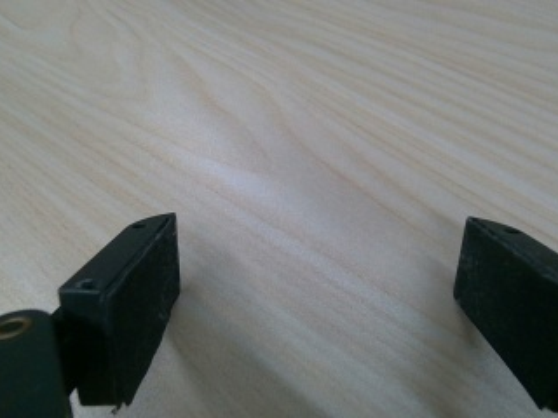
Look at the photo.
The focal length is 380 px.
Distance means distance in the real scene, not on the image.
Input: Find the distance between the point at <68, 98> and the point at <311, 331>.
Output: 12.0cm
Input: Give the depth of the point at <414, 312> relative to the camera.
Output: 10.3cm
Input: The point at <68, 98>: how much farther than the point at <466, 331>?
Output: 4.0cm
Input: distance the point at <414, 312> and the point at <466, 331>
Output: 1.4cm
Input: Which of the point at <161, 159> and the point at <496, 363> is the camera farther from?
Output: the point at <161, 159>
Input: Next, the distance between the point at <281, 211> and the point at <496, 363>.
Output: 7.0cm
Input: I want to know how far the point at <311, 331> is from the camera.
Output: 10.0cm
